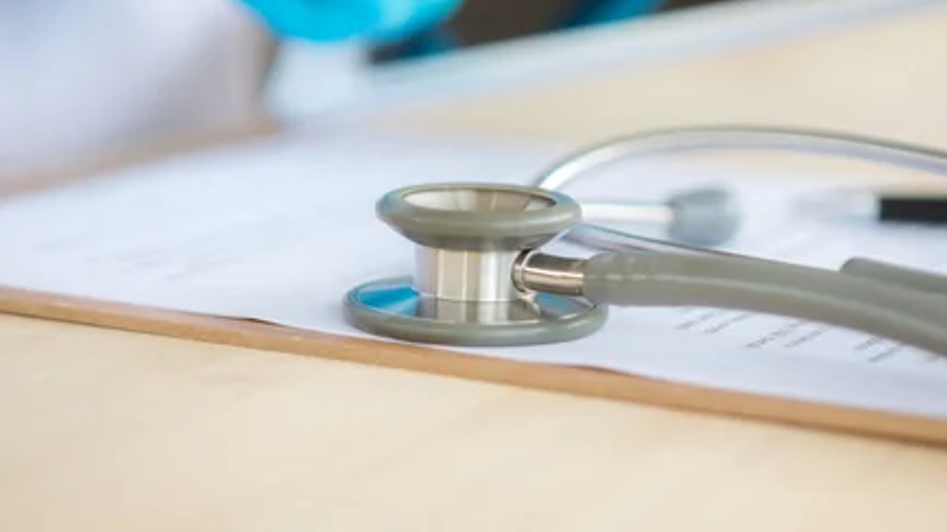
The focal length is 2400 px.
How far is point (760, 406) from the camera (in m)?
0.355
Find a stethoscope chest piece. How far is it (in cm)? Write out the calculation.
Pixel: (472, 269)
Edge pixels: (348, 293), (601, 306)
Size in the image = √((601 − 348)² + (306 − 293)²) = 253 px
Real size ≈ 4.0 cm
Distance = focal length × real size / size in the image = 2400 × 4.0 / 253 = 37.9 cm
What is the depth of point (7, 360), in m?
0.371
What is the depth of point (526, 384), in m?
0.364
